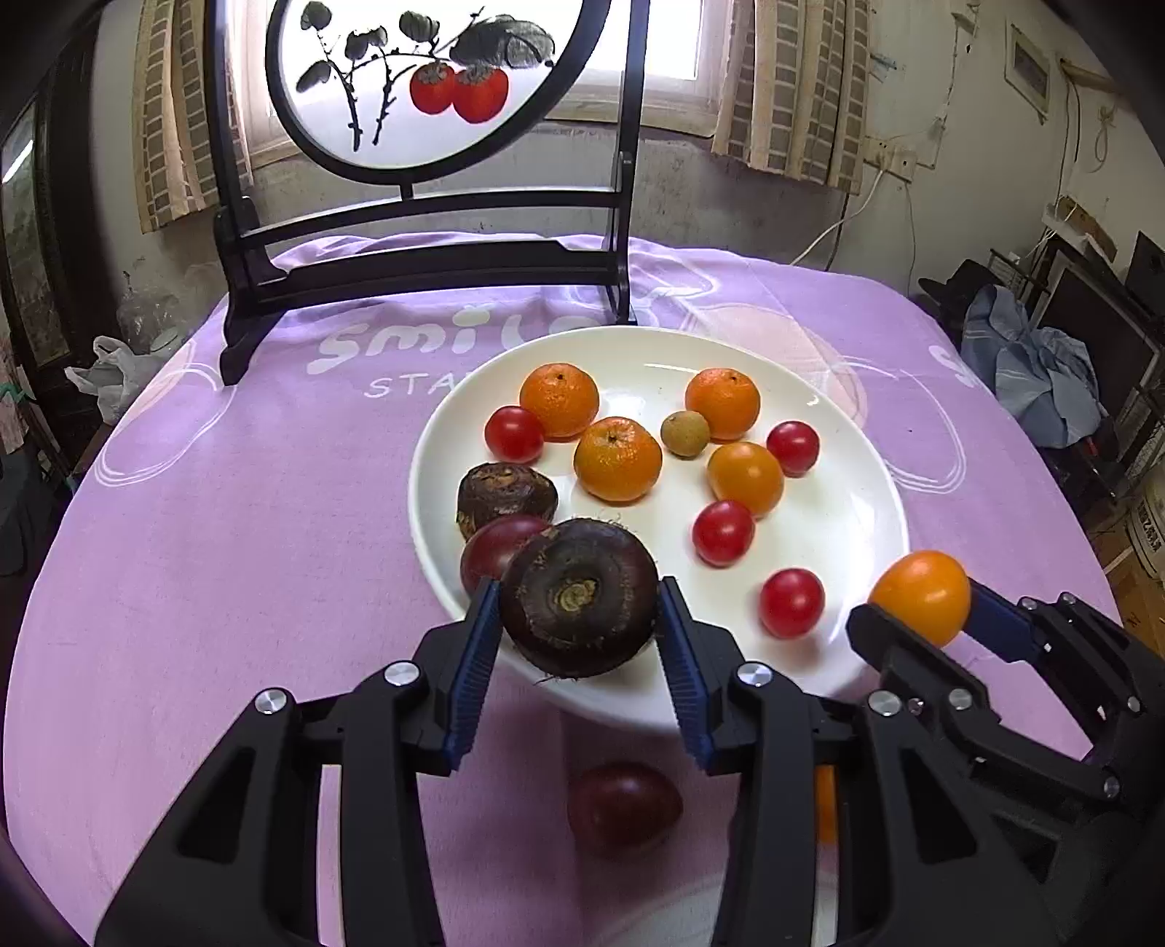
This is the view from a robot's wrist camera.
Question: Picture this frame reflected across its vertical center line. On which side of the dark wrinkled round fruit at pixel column 580, row 586, right or left, does the dark red tomato at pixel column 791, row 596 land?
Answer: left

Question: Sweeping your eyes across this photo in one direction, from which side, right or left, should you start so that the dark red tomato at pixel column 791, row 596 is seen before the dark brown fruit at pixel column 491, row 491?
Answer: right

